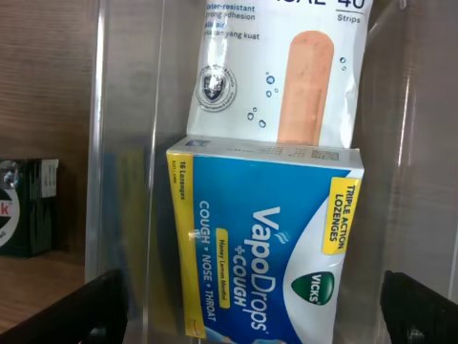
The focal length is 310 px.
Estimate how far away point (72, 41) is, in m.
0.202
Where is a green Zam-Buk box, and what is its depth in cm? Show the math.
Pixel: (8, 186)
Endpoints: (9, 160), (9, 255)
Size in pixels = 255 − 160 = 95 px
Real size ≈ 6.0 cm
Depth = focal length × real size ÷ size in pixels = 310 × 6.0 ÷ 95 = 19.6 cm
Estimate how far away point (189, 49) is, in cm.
19.3
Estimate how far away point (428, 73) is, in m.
0.176
